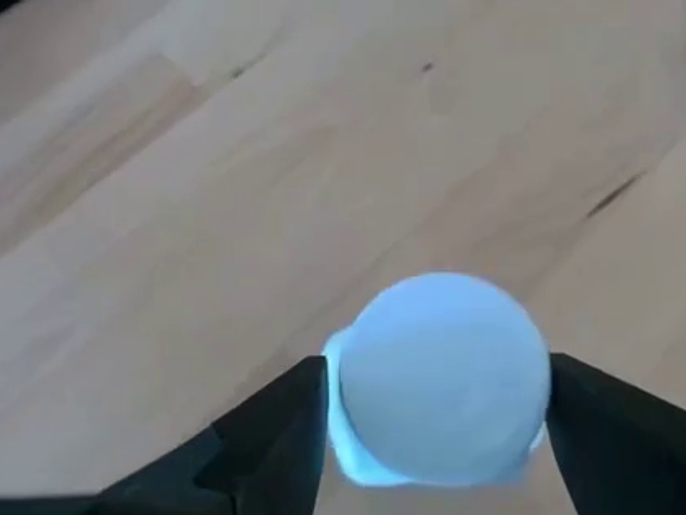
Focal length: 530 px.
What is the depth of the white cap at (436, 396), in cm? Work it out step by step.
Real span ~ 3.7 cm
Endpoints: (436, 273), (436, 486)
Apparent span = 486 - 273 = 213 px
Distance from the camera = focal length * real span / apparent span = 530 * 3.7 / 213 = 9.2 cm
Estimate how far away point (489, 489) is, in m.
0.17
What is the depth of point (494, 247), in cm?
19.3
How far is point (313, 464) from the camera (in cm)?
9.2
